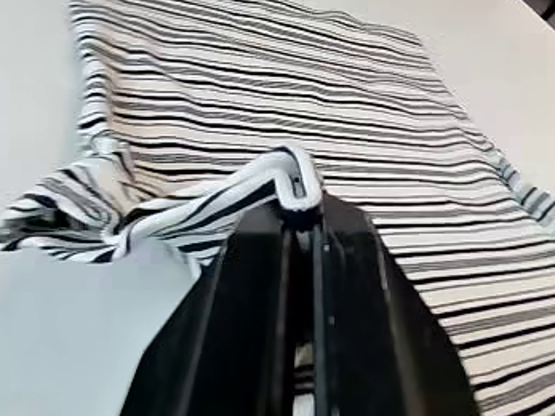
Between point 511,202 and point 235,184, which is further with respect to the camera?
point 511,202

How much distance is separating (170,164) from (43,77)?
7.3cm

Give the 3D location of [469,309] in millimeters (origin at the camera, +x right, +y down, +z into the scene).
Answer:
(100, 53, 247)

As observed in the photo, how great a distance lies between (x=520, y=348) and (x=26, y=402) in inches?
8.61

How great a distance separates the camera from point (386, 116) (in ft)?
1.112

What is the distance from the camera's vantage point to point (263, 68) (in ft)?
1.021

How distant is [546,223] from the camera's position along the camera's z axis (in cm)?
32.6

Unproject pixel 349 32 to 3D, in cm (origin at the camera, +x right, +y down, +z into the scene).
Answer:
(6.1, -14.9, 40.2)

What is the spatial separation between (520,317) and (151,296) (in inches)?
7.65

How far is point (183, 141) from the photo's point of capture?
24.3 cm

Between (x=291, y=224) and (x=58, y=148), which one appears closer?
(x=291, y=224)

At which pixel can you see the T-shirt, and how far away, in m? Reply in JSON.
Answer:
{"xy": [351, 106], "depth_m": 0.328}

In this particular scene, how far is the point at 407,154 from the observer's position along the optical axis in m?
0.317

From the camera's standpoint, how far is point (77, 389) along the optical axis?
162 millimetres

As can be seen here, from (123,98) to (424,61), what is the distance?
0.292 meters

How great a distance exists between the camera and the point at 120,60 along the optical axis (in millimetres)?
263

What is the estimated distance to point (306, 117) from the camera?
298 millimetres

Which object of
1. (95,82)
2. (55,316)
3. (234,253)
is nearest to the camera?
(234,253)
